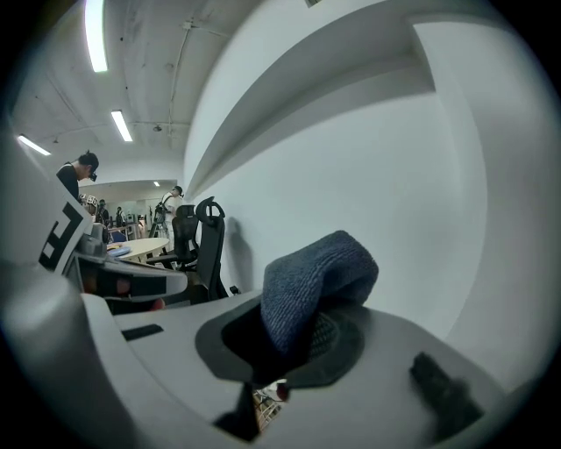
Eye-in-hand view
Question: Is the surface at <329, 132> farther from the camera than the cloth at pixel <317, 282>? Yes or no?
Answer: yes

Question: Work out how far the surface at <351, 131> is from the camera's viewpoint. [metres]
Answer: about 0.281 m

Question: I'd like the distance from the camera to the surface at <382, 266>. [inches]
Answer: about 10.6 in

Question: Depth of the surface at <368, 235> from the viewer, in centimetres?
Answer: about 29.1 cm

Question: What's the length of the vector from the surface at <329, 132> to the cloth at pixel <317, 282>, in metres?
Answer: about 0.410 m

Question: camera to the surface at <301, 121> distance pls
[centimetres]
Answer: about 38.9 cm

